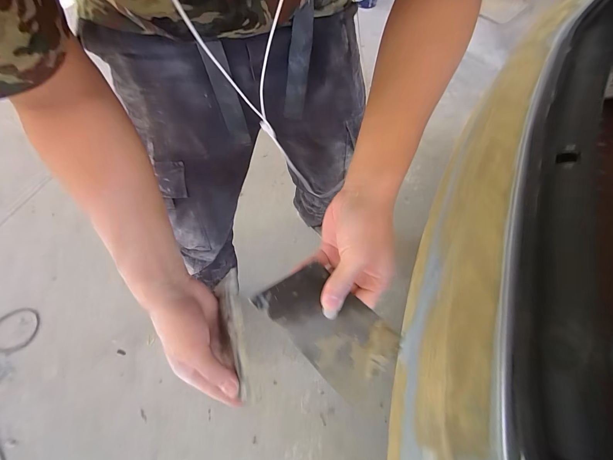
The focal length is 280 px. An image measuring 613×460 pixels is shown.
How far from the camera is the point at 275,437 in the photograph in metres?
0.834

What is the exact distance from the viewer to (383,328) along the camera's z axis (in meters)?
0.261

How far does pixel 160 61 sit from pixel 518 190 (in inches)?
23.05

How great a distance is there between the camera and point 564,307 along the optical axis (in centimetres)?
36.9

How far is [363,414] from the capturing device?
871 mm

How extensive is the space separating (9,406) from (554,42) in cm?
176.8

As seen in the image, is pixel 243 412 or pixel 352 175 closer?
pixel 352 175

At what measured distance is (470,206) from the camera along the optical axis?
475mm

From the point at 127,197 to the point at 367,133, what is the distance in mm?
260

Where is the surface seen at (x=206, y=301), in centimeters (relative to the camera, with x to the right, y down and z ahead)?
(-11.5, 8.2, 32.4)

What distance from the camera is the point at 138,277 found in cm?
28.5

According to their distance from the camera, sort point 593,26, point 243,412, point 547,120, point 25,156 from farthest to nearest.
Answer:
point 25,156
point 243,412
point 593,26
point 547,120

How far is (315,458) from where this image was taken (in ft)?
2.665

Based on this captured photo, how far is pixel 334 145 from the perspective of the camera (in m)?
0.575

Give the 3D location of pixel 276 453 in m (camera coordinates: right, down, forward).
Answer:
(-0.087, 0.644, 0.812)

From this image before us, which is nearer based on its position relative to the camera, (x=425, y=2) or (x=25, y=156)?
(x=425, y=2)

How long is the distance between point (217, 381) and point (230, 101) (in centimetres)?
39.3

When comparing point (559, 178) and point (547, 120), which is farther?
point (547, 120)

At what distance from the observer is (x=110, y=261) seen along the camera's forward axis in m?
1.054

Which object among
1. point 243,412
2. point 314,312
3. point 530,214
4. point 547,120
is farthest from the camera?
point 243,412

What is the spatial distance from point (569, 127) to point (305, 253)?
799mm

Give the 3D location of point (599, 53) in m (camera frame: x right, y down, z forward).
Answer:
(0.624, -0.377, 0.601)

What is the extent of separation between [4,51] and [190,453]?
38.70 inches
